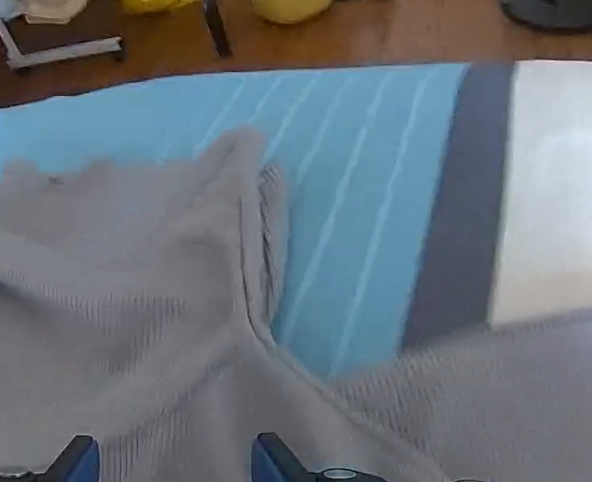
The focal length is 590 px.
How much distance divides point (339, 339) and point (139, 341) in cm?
8.1

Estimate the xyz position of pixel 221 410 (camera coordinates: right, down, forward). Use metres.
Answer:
(-0.025, 0.059, 0.206)

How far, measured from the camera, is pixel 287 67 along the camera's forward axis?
47.05 inches

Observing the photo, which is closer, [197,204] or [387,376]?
[387,376]

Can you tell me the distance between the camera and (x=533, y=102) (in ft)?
1.02

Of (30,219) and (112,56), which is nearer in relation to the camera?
(30,219)

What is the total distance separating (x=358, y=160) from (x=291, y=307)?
0.310 feet

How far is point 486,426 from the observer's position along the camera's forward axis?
190 mm

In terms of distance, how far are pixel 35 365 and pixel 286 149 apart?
17.3 centimetres

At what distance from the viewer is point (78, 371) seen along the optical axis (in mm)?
235

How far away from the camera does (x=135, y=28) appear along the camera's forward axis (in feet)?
4.81

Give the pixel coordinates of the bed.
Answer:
(350, 134)

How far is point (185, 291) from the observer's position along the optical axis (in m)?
0.25

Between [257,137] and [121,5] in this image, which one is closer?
[257,137]

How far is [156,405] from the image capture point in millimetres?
211

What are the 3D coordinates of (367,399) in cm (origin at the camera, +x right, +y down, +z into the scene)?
(2.5, 5.3, 20.1)

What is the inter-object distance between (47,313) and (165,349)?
6.7cm

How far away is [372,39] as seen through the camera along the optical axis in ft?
3.99
